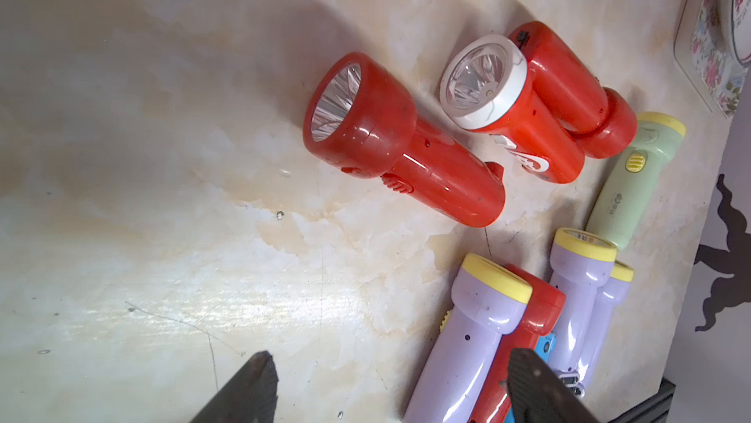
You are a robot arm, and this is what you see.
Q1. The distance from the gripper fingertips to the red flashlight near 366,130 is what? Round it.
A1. About 3 inches

